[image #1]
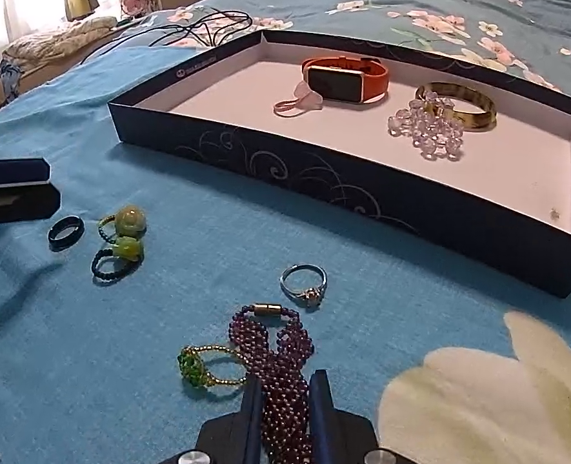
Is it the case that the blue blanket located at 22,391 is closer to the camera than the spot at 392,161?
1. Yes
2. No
1.
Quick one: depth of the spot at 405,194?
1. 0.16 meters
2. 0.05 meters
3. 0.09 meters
1.
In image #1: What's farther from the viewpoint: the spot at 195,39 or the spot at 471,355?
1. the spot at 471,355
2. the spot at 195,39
2.
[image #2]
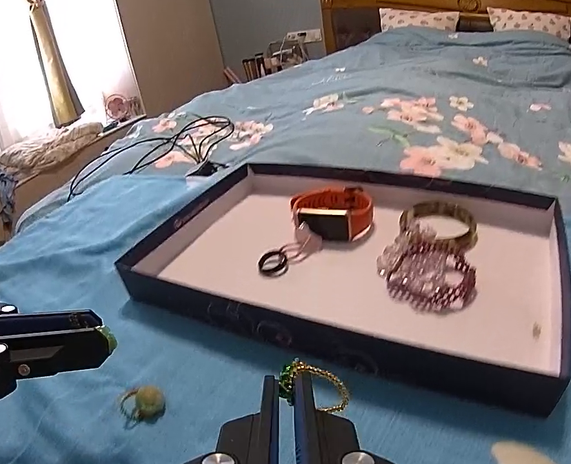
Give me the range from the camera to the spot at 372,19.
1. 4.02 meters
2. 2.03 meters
2.
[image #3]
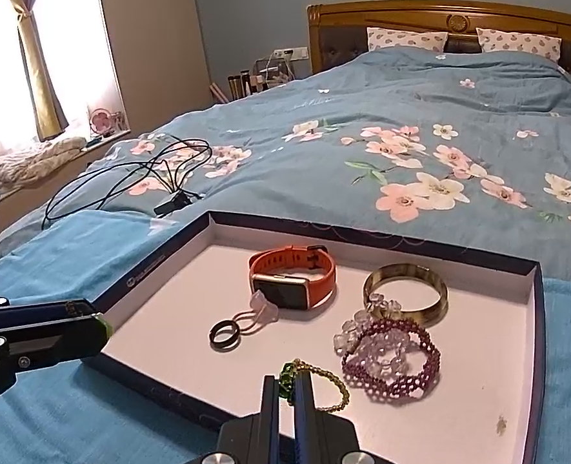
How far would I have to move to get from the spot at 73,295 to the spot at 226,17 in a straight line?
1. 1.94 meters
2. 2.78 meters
2.
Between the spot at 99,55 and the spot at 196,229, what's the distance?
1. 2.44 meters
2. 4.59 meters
1.
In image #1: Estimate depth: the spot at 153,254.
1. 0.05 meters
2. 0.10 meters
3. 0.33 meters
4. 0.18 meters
4.
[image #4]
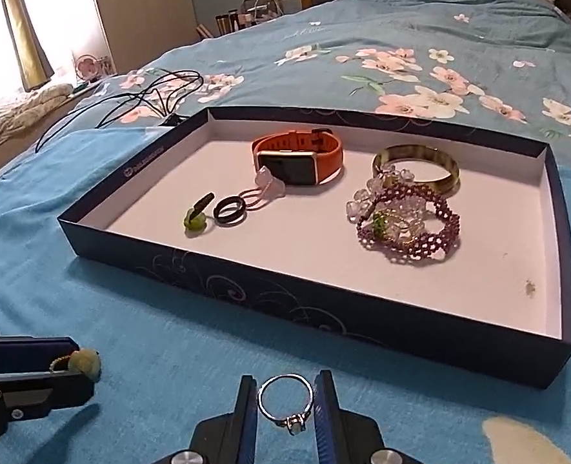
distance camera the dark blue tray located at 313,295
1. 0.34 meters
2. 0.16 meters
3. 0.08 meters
2.
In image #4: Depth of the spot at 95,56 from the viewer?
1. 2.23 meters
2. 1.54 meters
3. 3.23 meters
1.
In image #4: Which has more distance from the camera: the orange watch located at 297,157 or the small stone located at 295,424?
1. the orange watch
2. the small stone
1.
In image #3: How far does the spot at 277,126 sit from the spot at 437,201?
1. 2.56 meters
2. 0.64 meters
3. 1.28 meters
2.
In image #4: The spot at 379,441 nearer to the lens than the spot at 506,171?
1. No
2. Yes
2.
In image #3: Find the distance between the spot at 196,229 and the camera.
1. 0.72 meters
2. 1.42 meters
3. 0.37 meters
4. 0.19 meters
3.
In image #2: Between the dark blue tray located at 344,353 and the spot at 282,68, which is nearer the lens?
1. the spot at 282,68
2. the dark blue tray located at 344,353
2.
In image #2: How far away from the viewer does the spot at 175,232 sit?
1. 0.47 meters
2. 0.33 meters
2.
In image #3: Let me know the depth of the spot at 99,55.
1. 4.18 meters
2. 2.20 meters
2.
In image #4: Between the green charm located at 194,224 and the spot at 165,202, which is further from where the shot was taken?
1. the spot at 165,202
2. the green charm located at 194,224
1.
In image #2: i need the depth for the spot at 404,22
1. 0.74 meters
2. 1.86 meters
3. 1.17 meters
2.
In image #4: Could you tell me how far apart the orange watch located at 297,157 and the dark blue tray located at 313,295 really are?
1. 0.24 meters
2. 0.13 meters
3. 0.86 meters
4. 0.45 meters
2.
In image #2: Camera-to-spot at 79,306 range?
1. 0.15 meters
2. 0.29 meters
2.
